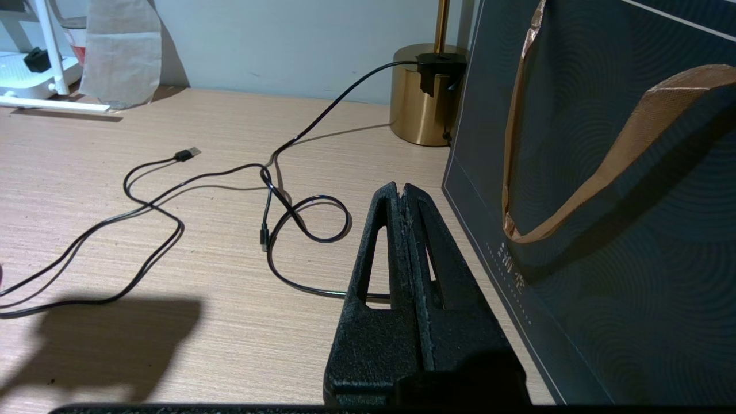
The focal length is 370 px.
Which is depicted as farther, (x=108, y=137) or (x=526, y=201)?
(x=108, y=137)

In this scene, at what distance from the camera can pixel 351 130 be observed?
0.570 meters

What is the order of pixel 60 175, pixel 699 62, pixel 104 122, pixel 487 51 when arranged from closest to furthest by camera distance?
1. pixel 699 62
2. pixel 487 51
3. pixel 60 175
4. pixel 104 122

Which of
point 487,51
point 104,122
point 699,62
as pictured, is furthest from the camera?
point 104,122

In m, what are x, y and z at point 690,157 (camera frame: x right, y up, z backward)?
(0.141, 0.023, -0.162)

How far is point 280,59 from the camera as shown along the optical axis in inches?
24.05

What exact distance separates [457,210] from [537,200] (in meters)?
0.158

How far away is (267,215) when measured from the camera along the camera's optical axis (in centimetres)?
42.3

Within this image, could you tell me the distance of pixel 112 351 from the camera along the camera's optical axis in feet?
0.991

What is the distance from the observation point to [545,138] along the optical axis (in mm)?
255

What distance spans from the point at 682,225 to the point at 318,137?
1.498 feet

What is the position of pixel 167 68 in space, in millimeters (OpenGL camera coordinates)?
(-352, 244, -641)

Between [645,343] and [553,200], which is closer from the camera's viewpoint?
[645,343]

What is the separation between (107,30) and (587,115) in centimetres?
61.4

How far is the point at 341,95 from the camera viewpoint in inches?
24.84

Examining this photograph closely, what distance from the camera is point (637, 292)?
0.201 metres

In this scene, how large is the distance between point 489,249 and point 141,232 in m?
0.368

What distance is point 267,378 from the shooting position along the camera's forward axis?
0.291 metres

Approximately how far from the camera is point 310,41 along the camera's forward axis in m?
0.585

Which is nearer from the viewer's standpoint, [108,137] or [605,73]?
[605,73]

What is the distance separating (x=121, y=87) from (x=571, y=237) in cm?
63.9

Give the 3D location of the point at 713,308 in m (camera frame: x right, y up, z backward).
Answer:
(0.151, -0.044, -0.162)

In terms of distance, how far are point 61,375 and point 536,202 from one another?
38.8cm
